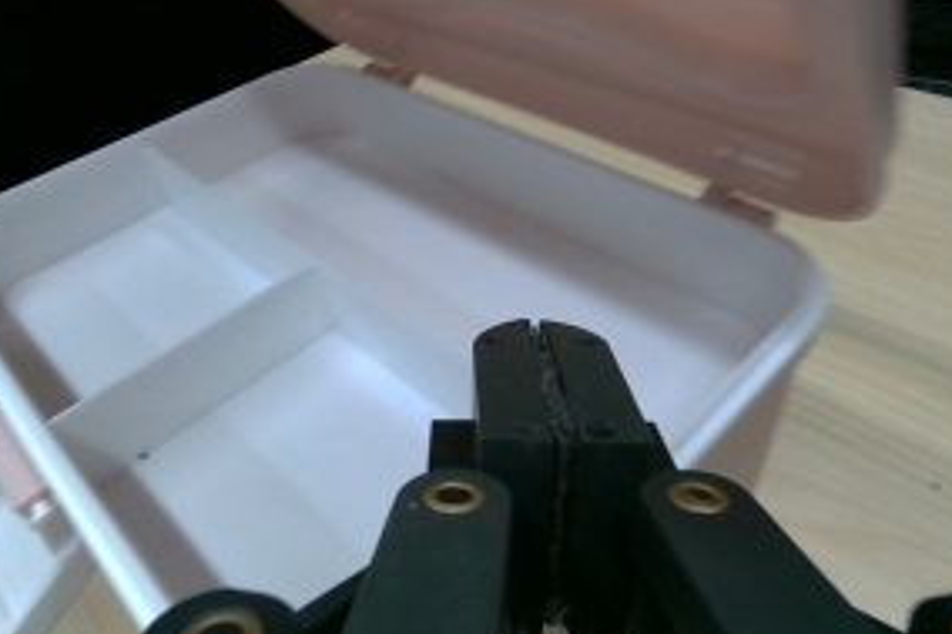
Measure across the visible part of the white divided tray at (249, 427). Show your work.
Actual size ~ 17.7 cm
Opposite edges: (4, 417), (728, 218)
Size in the image = sqrt((728 - 4)**2 + (417 - 218)**2) = 751 px
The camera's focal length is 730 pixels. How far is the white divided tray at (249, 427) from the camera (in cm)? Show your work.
Distance = focal length * actual size / size in the image = 730 * 17.7 / 751 = 17.2 cm
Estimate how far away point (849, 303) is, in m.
0.343
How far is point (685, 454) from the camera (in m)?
0.121
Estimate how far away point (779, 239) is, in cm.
17.5
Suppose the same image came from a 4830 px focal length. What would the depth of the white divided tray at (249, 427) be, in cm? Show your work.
Distance = focal length * actual size / size in the image = 4830 * 17.7 / 751 = 113.8 cm
